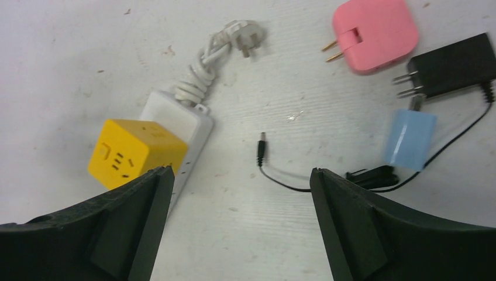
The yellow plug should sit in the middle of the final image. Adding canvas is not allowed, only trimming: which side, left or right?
Right
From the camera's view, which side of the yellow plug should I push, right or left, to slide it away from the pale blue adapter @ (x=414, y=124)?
Right
